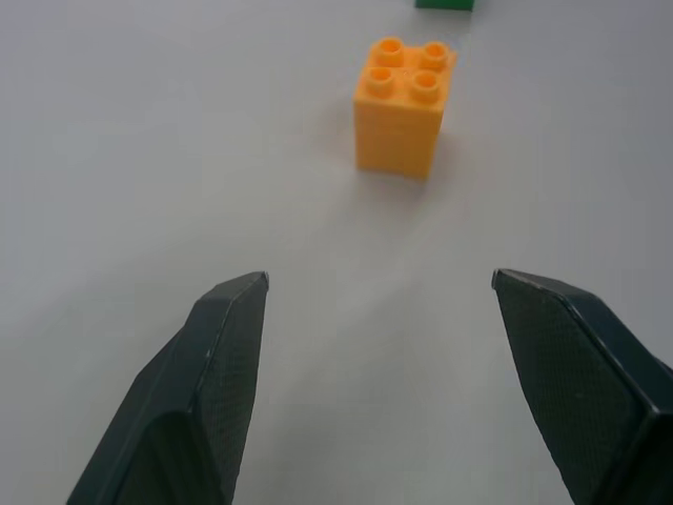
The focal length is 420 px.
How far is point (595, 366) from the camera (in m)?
0.06
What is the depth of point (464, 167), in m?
0.17
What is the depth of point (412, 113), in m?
0.14
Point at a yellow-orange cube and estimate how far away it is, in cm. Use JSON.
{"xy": [401, 104], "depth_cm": 14.2}
